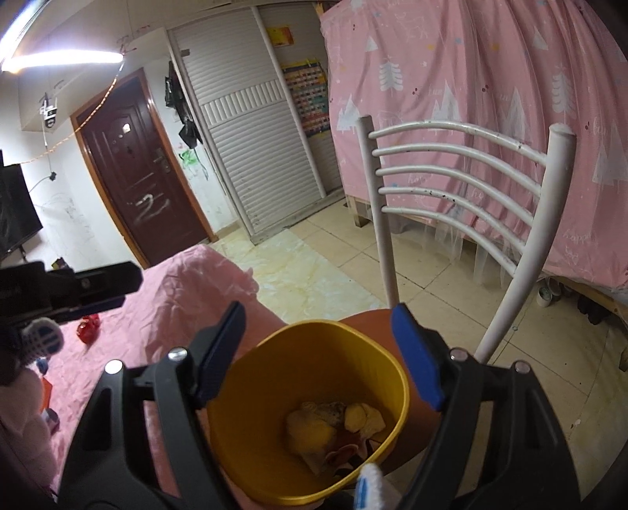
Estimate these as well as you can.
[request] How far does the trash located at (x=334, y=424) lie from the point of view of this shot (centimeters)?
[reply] Somewhere near 33.2 cm.
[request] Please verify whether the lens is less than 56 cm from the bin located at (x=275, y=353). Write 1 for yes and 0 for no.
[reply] 1
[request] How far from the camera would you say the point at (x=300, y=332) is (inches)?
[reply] Around 12.5 in.
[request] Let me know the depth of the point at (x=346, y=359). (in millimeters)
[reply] Its depth is about 330 mm.
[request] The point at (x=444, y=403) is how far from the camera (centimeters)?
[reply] Estimated at 5.5 cm.
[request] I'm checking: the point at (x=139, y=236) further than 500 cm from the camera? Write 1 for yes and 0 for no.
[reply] 0
